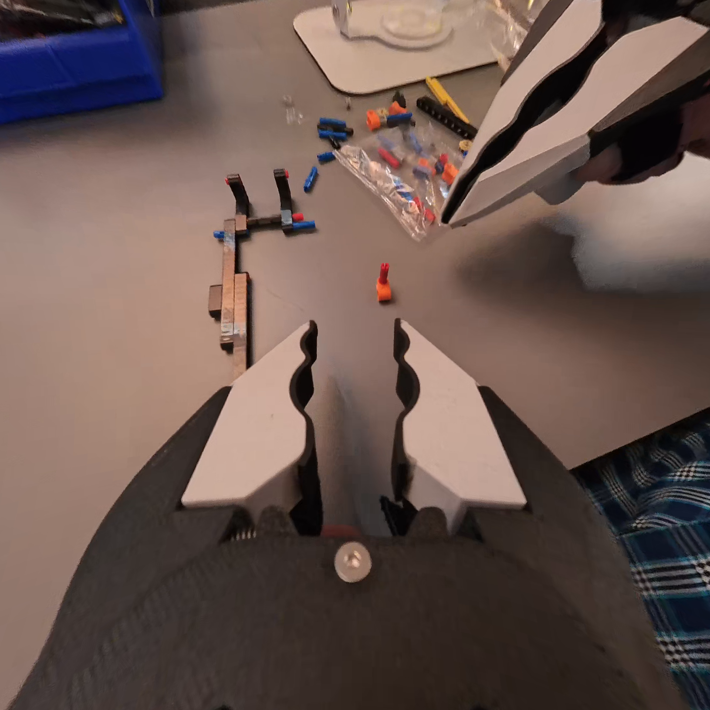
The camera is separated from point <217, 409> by 8.4 centimetres.
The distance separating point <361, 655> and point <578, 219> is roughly 28.8 centimetres.
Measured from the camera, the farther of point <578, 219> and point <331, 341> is point <578, 219>.
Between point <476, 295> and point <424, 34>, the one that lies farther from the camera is point <424, 34>.
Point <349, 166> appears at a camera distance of 23.8 centimetres.
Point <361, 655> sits 4.0 centimetres from the camera.
